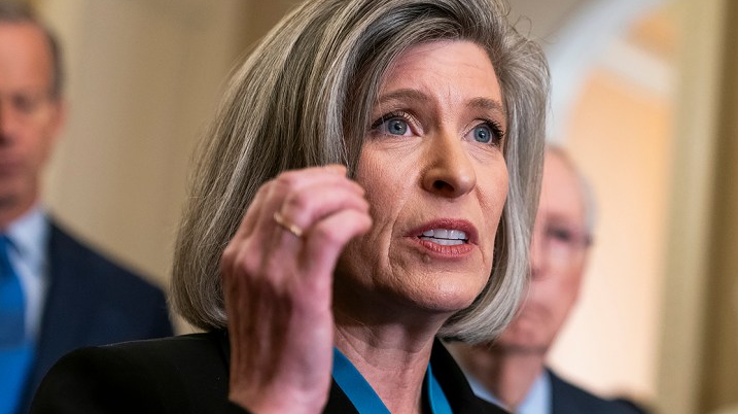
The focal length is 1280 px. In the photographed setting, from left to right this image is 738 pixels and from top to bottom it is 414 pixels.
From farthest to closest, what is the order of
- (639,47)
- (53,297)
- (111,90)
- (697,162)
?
(639,47), (111,90), (697,162), (53,297)

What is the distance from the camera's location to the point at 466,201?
1.71 metres

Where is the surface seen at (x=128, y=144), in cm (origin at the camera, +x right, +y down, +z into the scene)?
(-128, -33, 679)

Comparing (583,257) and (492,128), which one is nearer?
(492,128)

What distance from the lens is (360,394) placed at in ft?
5.58

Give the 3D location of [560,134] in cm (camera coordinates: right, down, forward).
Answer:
(117, -44, 787)

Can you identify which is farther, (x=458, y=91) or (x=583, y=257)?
(x=583, y=257)

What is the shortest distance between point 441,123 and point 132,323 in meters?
1.51

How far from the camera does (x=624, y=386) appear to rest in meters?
13.9

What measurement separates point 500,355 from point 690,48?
95.2 inches

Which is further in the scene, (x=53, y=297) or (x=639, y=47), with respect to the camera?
(x=639, y=47)

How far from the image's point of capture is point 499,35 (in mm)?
1971

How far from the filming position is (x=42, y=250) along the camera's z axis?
3115mm

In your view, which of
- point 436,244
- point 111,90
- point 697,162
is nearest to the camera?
point 436,244

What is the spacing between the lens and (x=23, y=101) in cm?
326

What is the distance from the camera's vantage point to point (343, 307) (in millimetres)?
1771

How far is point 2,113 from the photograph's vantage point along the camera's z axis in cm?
320

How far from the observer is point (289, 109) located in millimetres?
1776

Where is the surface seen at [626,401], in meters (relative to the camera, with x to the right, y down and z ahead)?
(0.63, 0.47, 3.16)

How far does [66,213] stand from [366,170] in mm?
4984

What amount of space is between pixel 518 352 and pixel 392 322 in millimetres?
1197

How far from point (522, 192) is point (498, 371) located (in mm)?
959

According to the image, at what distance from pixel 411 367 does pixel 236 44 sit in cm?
552
